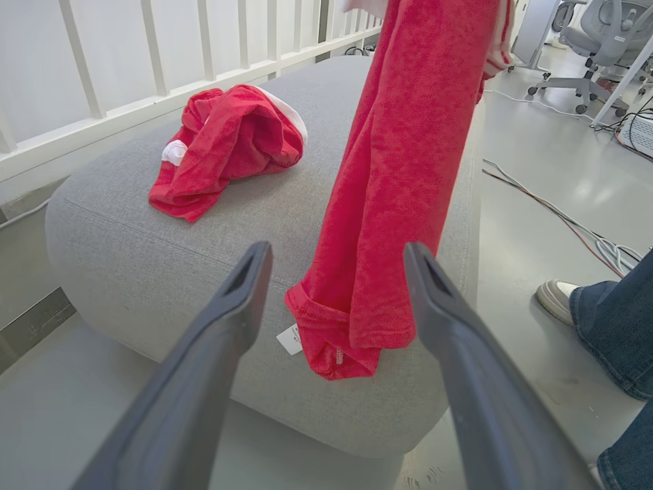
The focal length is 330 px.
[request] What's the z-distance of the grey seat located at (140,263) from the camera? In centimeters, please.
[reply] 36 centimetres
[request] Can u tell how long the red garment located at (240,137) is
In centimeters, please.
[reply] 18 centimetres
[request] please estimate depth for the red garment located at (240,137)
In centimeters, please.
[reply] 34 centimetres
